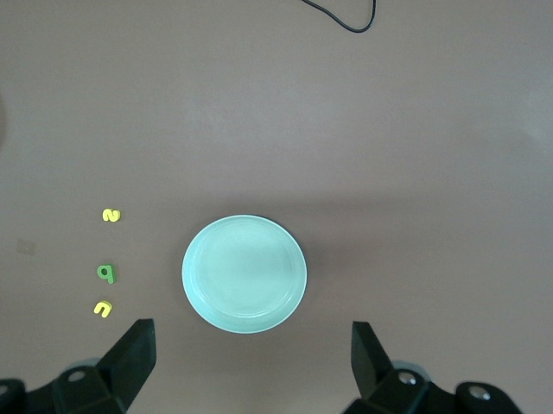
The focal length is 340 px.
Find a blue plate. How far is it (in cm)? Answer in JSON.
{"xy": [244, 269], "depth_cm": 55.1}
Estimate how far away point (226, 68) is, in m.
0.507
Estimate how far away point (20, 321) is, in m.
0.567
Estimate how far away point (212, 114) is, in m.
0.517
